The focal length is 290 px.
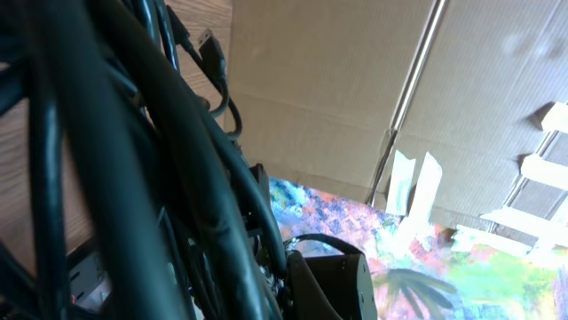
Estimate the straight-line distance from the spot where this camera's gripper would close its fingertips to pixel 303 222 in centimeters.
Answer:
79.8

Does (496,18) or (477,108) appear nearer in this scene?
(496,18)

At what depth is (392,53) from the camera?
2.008 ft

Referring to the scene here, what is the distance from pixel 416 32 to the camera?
1.919 ft

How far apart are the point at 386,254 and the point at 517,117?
0.48 metres

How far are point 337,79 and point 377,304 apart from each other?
2.365 feet

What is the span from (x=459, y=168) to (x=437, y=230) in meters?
0.19

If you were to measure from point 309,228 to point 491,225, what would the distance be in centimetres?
47.0

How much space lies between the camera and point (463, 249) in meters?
0.76

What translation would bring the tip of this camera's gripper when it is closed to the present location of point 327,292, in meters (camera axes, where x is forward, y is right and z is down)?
(0.093, 0.029, 0.052)

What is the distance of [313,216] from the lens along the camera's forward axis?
33.76 inches

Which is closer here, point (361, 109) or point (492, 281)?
point (361, 109)

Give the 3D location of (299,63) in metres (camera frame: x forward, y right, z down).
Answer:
(0.673, 0.034, -0.226)

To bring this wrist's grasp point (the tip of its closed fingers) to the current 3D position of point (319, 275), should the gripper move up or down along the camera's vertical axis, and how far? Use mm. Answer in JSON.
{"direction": "down", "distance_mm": 46}

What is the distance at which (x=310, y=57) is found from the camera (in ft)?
2.17

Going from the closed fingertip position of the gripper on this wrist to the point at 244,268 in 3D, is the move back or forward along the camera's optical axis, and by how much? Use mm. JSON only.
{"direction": "back", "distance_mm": 38}

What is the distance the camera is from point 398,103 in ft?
2.13

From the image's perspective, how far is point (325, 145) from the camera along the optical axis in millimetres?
738

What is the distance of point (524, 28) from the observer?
0.54 m

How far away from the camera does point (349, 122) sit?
2.286ft

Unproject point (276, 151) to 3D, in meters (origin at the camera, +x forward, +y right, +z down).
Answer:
(0.785, -0.023, -0.024)

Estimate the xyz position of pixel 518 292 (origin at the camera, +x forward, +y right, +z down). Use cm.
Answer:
(76.0, 62.3, 35.0)

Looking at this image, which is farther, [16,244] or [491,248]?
[491,248]

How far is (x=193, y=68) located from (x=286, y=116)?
255mm

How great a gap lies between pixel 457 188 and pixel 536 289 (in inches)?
14.28

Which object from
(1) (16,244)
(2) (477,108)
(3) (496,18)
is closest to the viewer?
(1) (16,244)

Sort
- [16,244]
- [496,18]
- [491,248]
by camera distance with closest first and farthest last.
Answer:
[16,244], [496,18], [491,248]
